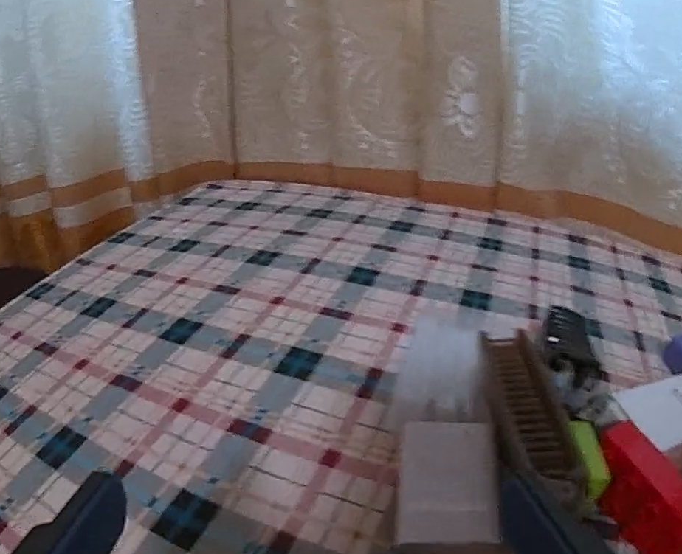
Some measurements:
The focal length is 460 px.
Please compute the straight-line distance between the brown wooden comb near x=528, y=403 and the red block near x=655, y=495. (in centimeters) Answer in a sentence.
Going straight from the brown wooden comb near x=528, y=403 to the red block near x=655, y=495 covers 6.7 centimetres.
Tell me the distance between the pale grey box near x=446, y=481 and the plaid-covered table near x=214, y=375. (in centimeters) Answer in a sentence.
The real-world distance between the pale grey box near x=446, y=481 and the plaid-covered table near x=214, y=375 is approximately 13.8 centimetres.
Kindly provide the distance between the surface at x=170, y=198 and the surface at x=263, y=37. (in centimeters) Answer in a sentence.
Measured point to point, the surface at x=170, y=198 and the surface at x=263, y=37 are 24.7 centimetres apart.
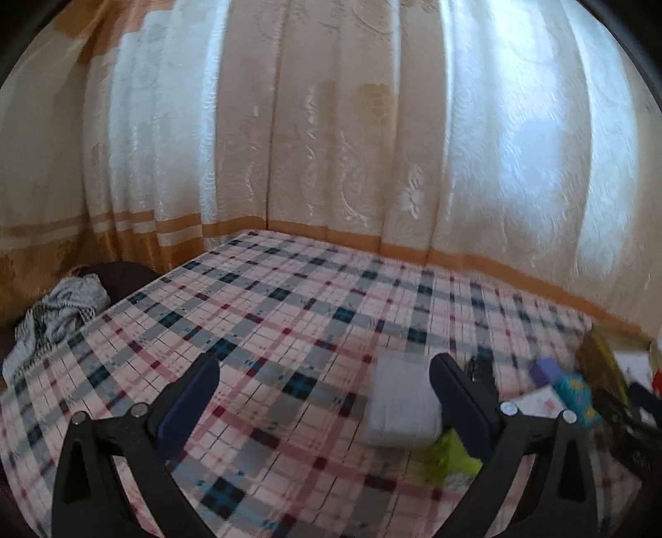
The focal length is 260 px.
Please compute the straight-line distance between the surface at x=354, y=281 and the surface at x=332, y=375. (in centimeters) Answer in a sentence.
Going straight from the surface at x=354, y=281 to the surface at x=332, y=375 covers 16.7 centimetres.
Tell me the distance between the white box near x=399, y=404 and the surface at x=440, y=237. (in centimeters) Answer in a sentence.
The real-world distance between the white box near x=399, y=404 and the surface at x=440, y=237 is approximately 29.9 centimetres.
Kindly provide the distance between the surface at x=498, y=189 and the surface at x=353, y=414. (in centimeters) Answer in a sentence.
Measured point to point, the surface at x=498, y=189 and the surface at x=353, y=414 are 39.4 centimetres apart.
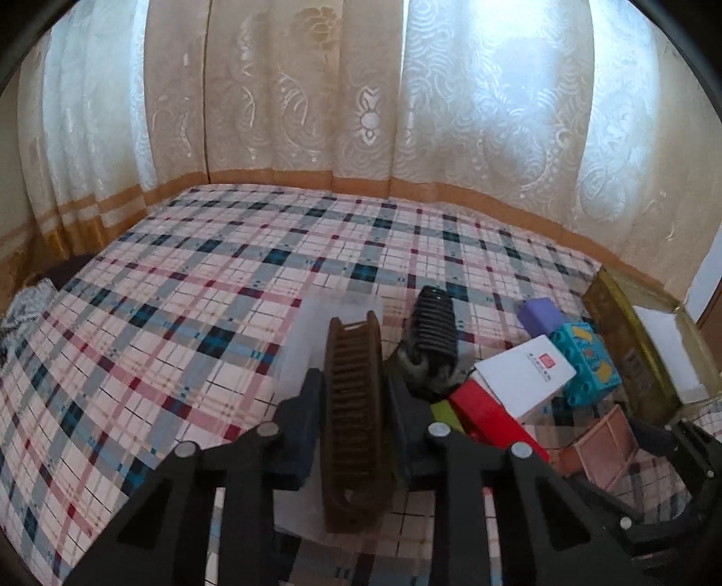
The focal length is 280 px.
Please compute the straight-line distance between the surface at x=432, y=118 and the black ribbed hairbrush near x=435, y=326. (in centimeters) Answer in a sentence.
Going straight from the surface at x=432, y=118 to the black ribbed hairbrush near x=435, y=326 covers 29.7 centimetres.
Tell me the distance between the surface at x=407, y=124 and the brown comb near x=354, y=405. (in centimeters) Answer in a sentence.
The real-world distance between the surface at x=407, y=124 and the brown comb near x=354, y=405 is approximately 34.0 centimetres.
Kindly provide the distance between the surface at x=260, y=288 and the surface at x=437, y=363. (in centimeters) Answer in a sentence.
Measured point to point, the surface at x=260, y=288 and the surface at x=437, y=363 are 15.5 centimetres apart.
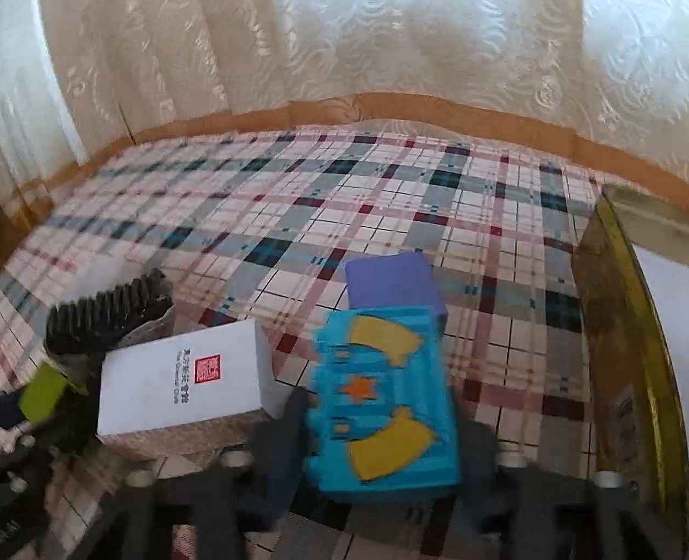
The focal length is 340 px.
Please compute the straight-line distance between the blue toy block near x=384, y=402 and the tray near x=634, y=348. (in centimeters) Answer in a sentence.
Going straight from the blue toy block near x=384, y=402 to the tray near x=634, y=348 covers 9.2 centimetres.
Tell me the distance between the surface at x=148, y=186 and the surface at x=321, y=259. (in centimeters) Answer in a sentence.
The real-world distance between the surface at x=148, y=186 and the surface at x=321, y=259 is approximately 24.9 centimetres.
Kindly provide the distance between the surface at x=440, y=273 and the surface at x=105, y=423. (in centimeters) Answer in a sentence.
Measured point to point, the surface at x=440, y=273 and the surface at x=105, y=423 are 17.3 centimetres apart.
